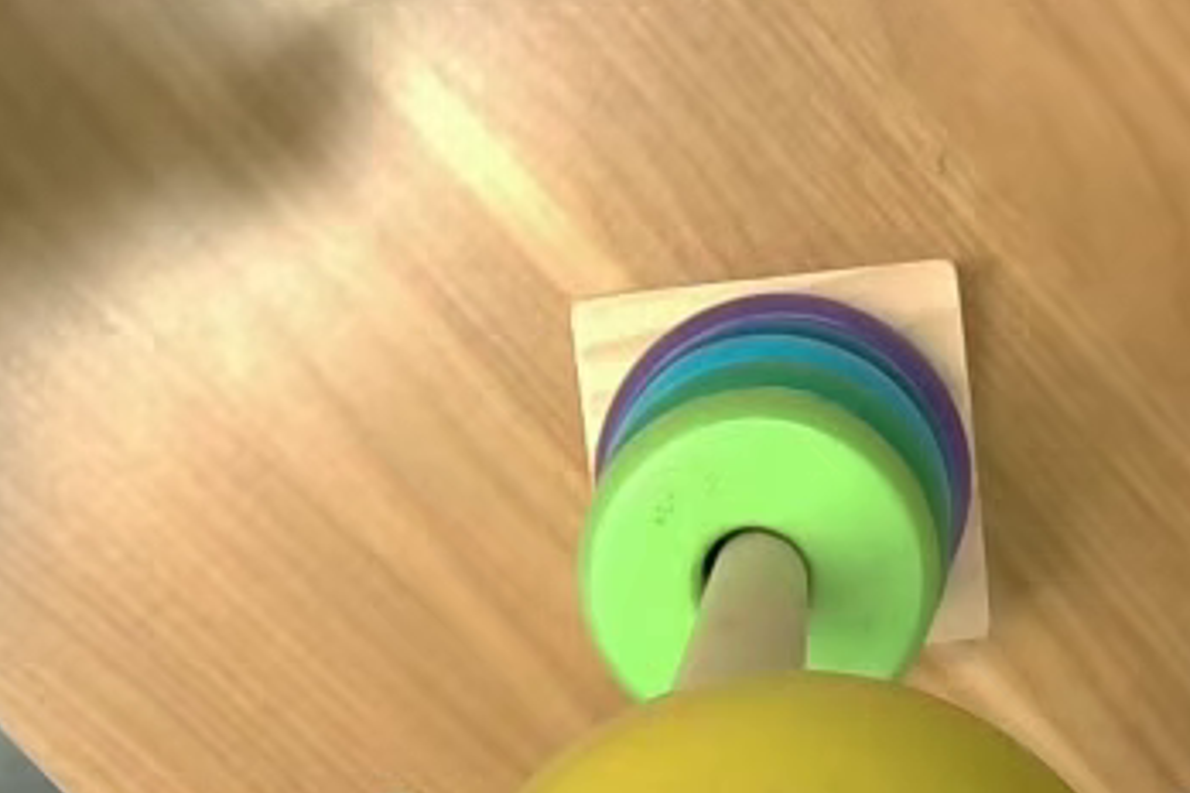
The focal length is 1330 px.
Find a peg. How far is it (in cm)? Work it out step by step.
Position in the image: (754, 610)
Edges: (699, 607), (808, 617)
Span in the image = √((808 − 699)² + (617 − 607)²) = 109 px
Actual span ≈ 1.3 cm
Distance from the camera = focal length × actual span ÷ span in the image = 1330 × 1.3 ÷ 109 = 15.9 cm
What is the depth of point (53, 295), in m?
0.305
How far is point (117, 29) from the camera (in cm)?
29.9
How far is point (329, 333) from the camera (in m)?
0.306
